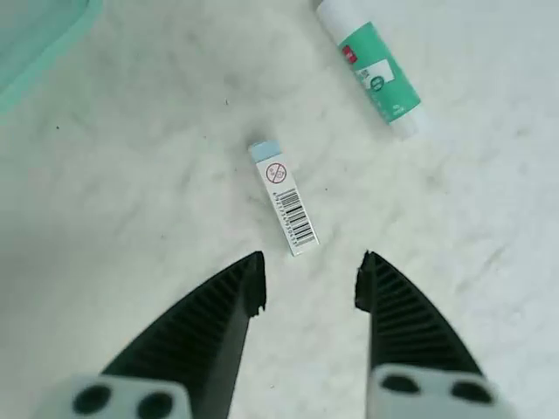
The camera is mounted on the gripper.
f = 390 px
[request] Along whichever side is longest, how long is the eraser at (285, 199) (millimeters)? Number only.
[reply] 59
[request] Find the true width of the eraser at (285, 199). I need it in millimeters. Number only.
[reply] 15
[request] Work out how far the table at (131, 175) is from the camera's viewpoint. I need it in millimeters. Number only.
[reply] 199
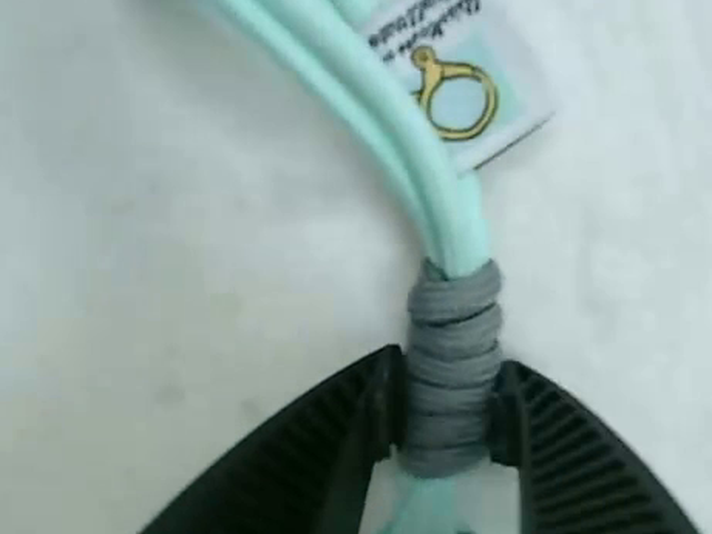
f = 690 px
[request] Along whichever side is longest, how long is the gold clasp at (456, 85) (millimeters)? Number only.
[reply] 18
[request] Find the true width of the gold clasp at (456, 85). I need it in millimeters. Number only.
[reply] 13
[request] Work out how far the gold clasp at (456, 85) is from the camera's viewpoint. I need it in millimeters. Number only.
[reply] 128
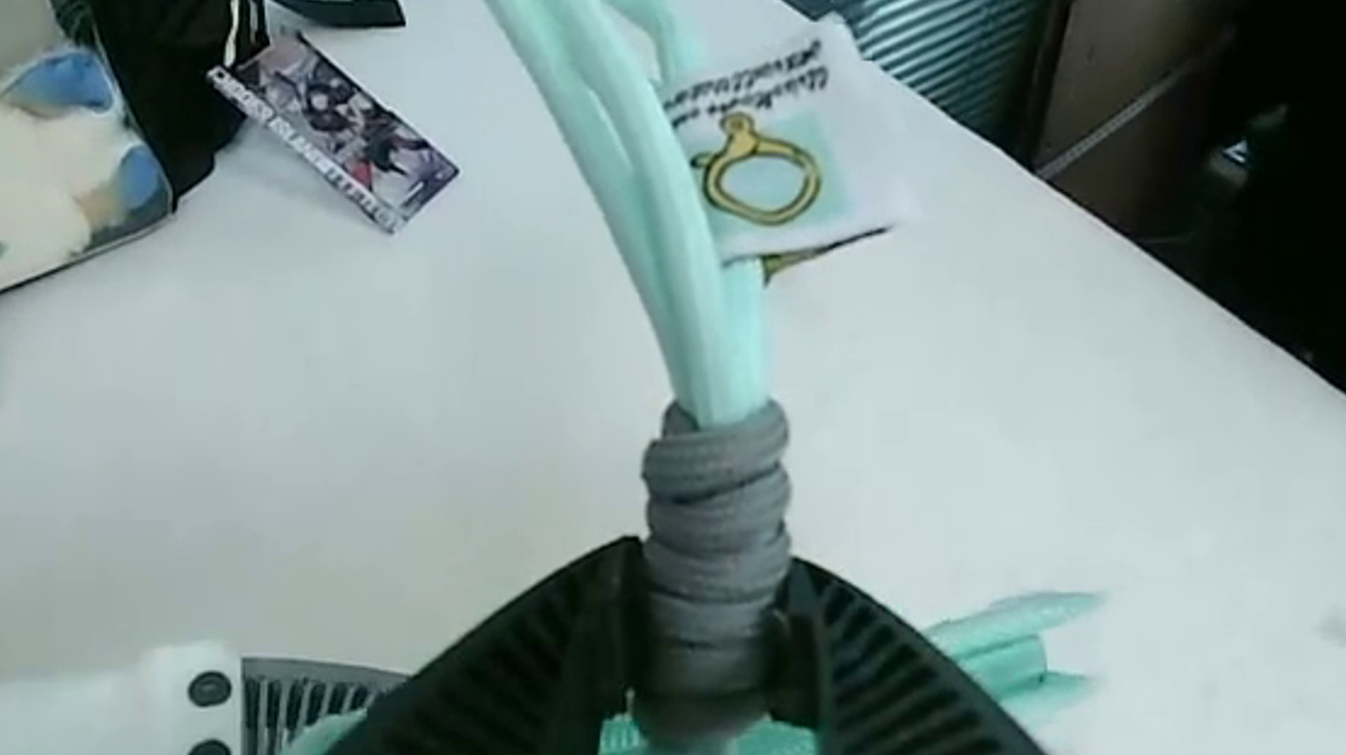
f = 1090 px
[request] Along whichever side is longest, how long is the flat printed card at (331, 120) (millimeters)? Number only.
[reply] 91
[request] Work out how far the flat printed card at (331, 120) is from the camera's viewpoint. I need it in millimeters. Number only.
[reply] 466
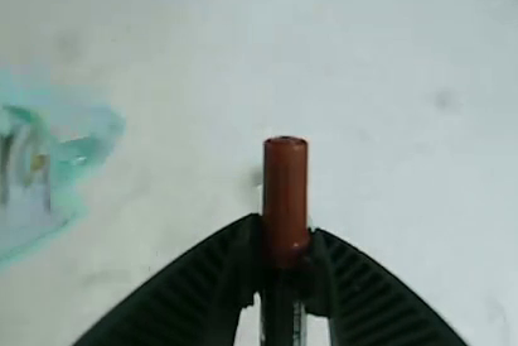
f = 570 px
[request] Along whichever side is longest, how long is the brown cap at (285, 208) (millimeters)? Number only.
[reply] 29
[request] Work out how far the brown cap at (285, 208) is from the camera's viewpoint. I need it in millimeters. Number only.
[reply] 125
